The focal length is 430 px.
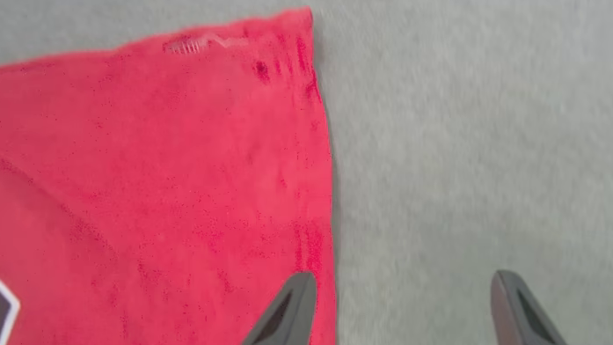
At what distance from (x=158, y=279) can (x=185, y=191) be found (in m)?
0.049

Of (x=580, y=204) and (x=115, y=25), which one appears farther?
(x=115, y=25)

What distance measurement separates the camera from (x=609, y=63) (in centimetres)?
23.6

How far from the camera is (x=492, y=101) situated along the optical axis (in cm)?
23.8

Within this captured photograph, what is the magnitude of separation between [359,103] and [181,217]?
11.6cm

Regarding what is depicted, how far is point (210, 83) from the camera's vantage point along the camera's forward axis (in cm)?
27.0

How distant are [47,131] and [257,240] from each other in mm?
137

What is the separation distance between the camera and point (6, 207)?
25.0 cm

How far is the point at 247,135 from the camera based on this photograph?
10.06 inches

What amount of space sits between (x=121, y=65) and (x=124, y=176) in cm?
6.9

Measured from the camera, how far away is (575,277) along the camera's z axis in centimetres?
19.6

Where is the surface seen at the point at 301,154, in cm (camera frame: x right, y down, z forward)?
(-0.3, -1.0, 24.5)

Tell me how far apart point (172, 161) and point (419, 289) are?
15.2 cm

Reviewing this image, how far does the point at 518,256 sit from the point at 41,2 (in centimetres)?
33.1

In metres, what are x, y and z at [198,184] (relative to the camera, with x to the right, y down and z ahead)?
(-0.058, 0.007, 0.253)

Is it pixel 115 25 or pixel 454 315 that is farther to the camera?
pixel 115 25

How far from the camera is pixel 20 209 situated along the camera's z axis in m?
0.251

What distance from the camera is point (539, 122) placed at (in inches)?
8.99

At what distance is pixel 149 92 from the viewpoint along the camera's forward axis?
275 millimetres

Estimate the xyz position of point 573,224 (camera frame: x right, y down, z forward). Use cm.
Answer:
(14.0, 2.7, 20.5)
